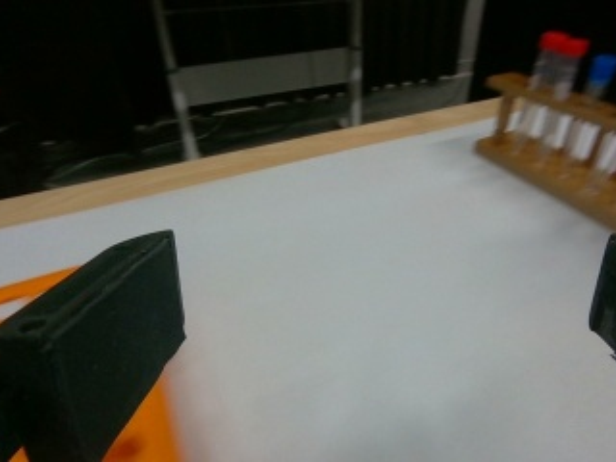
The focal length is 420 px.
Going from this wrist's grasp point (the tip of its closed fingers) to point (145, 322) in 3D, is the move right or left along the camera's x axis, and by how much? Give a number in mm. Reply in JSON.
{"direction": "left", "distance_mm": 49}

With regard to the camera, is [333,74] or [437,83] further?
[437,83]

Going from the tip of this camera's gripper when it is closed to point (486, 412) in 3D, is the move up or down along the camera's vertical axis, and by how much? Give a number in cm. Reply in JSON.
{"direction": "down", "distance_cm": 9.0}

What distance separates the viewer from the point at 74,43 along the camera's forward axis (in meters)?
1.46

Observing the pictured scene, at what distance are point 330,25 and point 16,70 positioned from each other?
1314 millimetres

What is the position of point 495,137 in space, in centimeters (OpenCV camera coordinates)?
(20.4, -10.2, 43.8)

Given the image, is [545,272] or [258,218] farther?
[258,218]

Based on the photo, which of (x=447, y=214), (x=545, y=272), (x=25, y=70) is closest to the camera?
(x=545, y=272)

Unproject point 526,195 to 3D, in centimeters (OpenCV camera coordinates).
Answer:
(21.2, -3.5, 38.7)

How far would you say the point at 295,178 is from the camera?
0.43 m

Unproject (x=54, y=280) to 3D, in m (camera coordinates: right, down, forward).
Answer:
(-0.144, 0.028, 0.252)

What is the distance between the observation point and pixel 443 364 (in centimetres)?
24.3

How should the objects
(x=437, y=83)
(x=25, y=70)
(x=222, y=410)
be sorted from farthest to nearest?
(x=437, y=83) → (x=25, y=70) → (x=222, y=410)

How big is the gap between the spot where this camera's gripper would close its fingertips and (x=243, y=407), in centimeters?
15.8

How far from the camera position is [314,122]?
212.4 cm

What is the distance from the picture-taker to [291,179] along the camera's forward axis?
1.408 ft

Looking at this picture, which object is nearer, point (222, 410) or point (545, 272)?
point (222, 410)

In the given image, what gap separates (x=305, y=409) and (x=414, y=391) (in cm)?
6.2

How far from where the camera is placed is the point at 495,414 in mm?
215

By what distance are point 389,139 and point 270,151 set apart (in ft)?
0.51

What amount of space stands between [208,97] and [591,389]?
1.71 m

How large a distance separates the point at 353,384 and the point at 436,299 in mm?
89

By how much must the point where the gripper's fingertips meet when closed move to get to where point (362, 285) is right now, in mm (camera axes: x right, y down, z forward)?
(20, 32, 189)

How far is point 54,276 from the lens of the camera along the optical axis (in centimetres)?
25.6

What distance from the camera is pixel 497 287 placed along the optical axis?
0.29 m

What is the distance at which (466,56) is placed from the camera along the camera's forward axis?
2.57 metres

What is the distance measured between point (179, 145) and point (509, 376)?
76.22 inches
